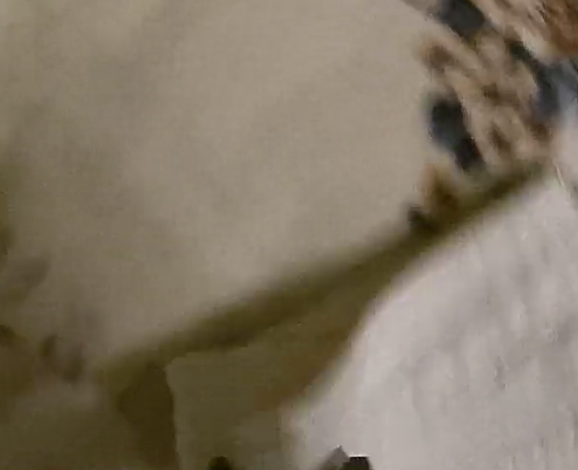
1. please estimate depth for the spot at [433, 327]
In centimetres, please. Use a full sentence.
Measured from the camera, the spot at [433, 327] is 14.5 cm away.
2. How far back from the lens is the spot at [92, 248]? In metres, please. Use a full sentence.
The spot at [92, 248] has a depth from the camera of 0.146 m.
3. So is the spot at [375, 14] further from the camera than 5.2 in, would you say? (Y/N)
Y.
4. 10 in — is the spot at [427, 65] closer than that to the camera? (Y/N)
Y.
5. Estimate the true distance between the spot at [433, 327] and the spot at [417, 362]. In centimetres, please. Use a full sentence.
The segment joining the spot at [433, 327] and the spot at [417, 362] has a length of 1.1 cm.
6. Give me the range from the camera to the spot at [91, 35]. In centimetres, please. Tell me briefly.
The spot at [91, 35] sits 15.3 cm from the camera.
